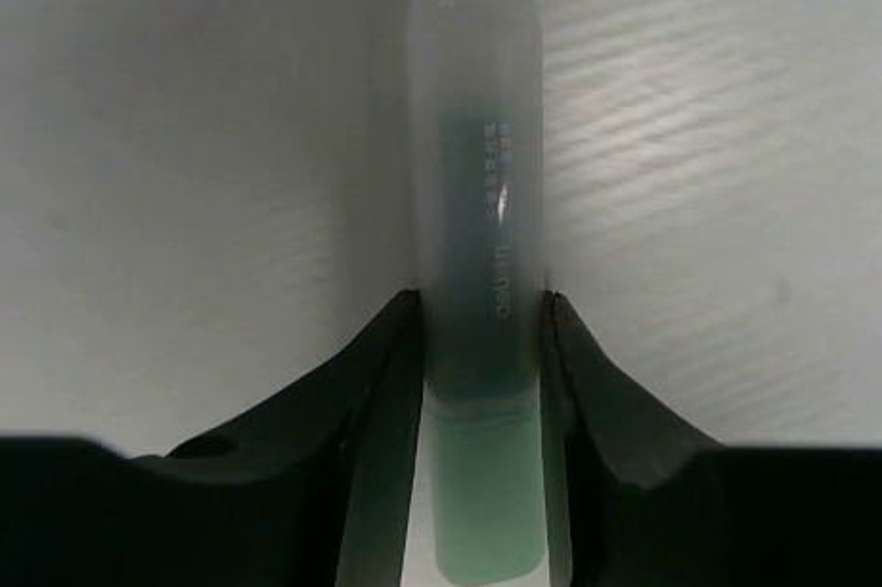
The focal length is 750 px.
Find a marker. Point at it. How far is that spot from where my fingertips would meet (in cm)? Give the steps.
Where the fingertips would meet: at (483, 309), depth ≈ 14.9 cm
Marker: at (477, 253), depth ≈ 13.9 cm
Ahead = object depth − fingertip depth = 13.9 − 14.9 = -1.0 cm
Right of the fingertips ≈ -0.1 cm
Down from the fingertips ≈ -1.1 cm
Straight-line distance = √(ahead² + right² + down²) = √((-1.0)² + (-0.1)² + (-1.1)²) = 1.5 cm
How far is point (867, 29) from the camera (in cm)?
13.8
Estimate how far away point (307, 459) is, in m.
0.067
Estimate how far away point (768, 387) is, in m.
0.162
